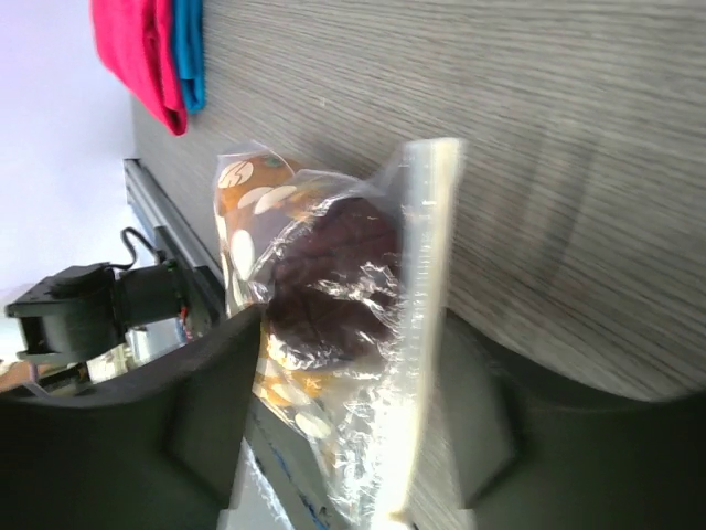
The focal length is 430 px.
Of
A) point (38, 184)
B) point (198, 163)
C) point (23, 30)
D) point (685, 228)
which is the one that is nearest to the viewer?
point (685, 228)

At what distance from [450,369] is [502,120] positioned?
3.09 inches

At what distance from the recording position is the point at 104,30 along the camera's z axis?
1.399ft

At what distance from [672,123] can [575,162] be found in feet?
0.08

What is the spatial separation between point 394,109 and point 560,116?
0.07 m

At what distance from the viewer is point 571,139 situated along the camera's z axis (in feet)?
0.39

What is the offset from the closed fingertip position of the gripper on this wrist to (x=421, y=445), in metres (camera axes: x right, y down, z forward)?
(0.034, 0.066, 0.050)

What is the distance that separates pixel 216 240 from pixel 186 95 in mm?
121

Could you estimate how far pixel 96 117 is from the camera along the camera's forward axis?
625mm

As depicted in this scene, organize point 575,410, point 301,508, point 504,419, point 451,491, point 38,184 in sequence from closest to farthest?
point 575,410
point 504,419
point 451,491
point 301,508
point 38,184

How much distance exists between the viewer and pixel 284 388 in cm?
15.0

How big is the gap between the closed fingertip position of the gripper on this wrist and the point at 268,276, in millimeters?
30

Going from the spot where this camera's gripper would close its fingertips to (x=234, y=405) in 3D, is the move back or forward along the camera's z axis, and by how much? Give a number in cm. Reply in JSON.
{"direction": "back", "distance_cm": 3.4}

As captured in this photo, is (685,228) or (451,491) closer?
(685,228)

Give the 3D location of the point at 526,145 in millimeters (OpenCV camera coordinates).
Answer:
(52, -36, 131)

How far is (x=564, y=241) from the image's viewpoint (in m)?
0.13

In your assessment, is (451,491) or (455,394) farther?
(451,491)

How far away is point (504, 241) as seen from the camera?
0.469 ft

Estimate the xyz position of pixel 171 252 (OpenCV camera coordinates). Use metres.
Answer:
(-0.212, -0.014, 0.498)

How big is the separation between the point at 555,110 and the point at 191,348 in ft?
0.38

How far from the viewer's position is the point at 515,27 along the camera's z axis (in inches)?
4.98

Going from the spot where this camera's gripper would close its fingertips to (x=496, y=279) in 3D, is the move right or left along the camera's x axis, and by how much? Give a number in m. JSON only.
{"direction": "right", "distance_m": 0.052}

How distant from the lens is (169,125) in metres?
0.36

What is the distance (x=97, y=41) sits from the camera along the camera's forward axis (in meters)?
0.45

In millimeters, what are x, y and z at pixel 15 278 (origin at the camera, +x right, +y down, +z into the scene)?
(-537, 23, 677)

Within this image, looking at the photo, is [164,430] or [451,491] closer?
[164,430]

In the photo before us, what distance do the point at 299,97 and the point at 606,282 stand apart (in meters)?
0.18
